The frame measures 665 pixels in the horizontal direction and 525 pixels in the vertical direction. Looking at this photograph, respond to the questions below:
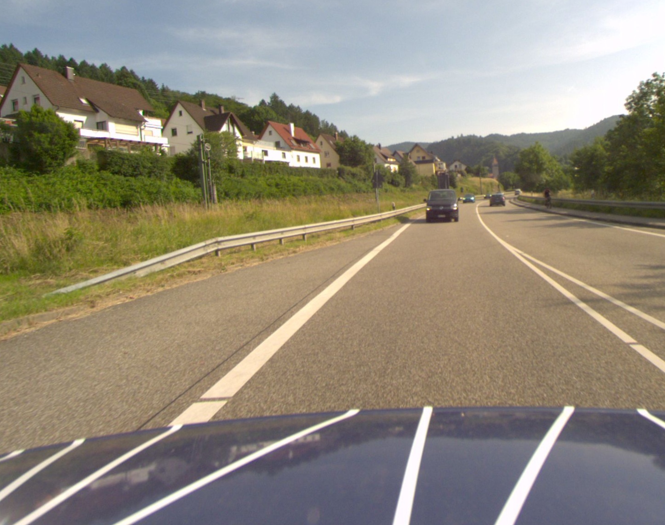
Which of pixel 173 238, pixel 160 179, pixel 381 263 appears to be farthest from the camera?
pixel 160 179

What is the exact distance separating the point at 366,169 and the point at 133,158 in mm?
44936

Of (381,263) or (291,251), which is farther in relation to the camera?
(291,251)

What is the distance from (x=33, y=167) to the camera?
34.8 m

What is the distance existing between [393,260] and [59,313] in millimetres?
6599

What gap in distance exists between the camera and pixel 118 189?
123ft

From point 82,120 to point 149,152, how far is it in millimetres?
11647

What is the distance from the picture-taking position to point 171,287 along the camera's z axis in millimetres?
9276

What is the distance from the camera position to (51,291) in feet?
28.2

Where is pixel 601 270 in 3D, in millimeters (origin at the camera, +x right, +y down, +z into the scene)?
(5657, 256, 7871)

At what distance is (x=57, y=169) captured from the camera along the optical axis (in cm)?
3510

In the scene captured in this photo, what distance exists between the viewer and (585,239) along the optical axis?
1272cm

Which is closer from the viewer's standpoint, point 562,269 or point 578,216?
point 562,269

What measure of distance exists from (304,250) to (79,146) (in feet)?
109

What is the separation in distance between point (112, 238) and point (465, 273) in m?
9.73

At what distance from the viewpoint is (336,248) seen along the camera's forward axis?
14409 millimetres

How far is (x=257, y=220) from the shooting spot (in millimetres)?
18333

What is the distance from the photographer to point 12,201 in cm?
2988

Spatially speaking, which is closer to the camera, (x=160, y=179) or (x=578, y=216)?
(x=578, y=216)

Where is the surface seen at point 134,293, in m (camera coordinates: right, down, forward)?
(-3.33, 0.47, 8.65)

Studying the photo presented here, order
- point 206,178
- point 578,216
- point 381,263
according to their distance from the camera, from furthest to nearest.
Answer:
1. point 206,178
2. point 578,216
3. point 381,263

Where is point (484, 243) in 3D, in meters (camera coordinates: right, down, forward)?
(5.22, -0.60, 13.47)

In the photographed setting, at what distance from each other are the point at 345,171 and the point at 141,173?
3797 centimetres
